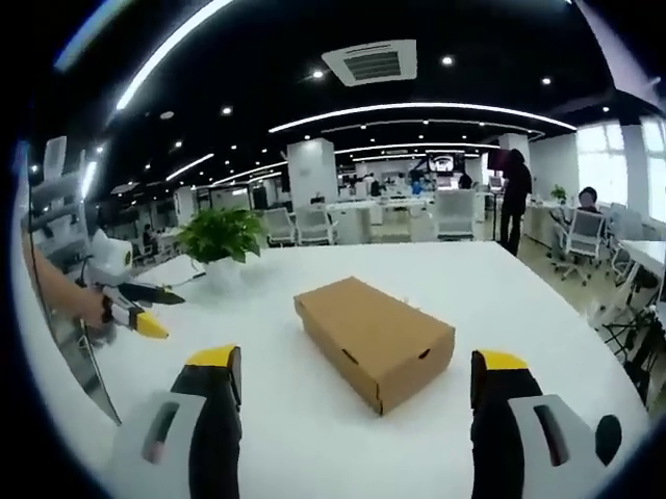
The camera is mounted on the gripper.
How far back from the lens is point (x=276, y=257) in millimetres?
It's roughly 1117 mm from the lens.
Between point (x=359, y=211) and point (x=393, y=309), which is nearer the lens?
Point (x=393, y=309), I think.
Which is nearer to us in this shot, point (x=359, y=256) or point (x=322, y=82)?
It looks like point (x=359, y=256) is nearer.
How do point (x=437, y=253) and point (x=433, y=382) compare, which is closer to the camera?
Point (x=433, y=382) is nearer the lens.
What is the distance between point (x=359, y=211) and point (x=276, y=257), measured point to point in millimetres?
Roughly 2452 mm.
